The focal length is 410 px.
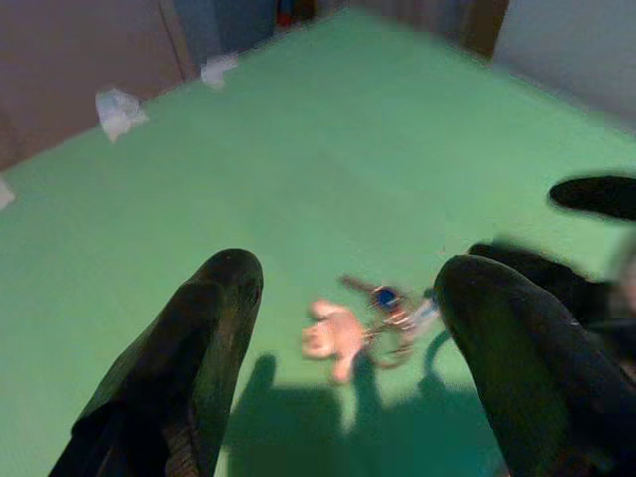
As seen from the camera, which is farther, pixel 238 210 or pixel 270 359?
pixel 238 210

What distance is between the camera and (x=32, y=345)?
0.287m

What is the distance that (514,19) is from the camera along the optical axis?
0.447m

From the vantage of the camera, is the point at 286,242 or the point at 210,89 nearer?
the point at 286,242

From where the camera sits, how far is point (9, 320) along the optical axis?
300 millimetres

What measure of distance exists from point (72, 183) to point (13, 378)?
0.634 feet

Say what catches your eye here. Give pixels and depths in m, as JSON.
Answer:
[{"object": "keys", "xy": [400, 318], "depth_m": 0.284}]

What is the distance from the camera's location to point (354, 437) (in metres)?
0.243

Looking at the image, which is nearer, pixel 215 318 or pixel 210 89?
pixel 215 318

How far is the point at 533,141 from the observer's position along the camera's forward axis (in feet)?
1.331

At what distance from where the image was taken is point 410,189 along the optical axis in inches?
14.40

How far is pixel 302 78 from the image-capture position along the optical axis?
0.486m

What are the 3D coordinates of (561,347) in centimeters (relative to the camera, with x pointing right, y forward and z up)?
(3.8, 6.3, -1.7)

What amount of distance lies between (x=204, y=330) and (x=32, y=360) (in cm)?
28.9

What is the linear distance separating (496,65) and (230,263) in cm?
50.7

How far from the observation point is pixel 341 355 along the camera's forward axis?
0.852ft

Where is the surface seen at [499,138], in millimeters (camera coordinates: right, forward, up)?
(181, 409, 100)

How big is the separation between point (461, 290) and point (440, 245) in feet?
0.799
